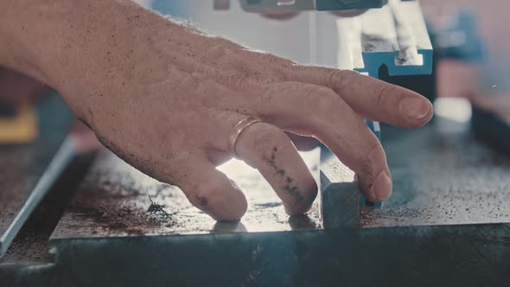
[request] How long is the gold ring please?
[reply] It measures roughly 0.8 inches.
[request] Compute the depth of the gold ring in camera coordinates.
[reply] 21.2 inches from the camera.
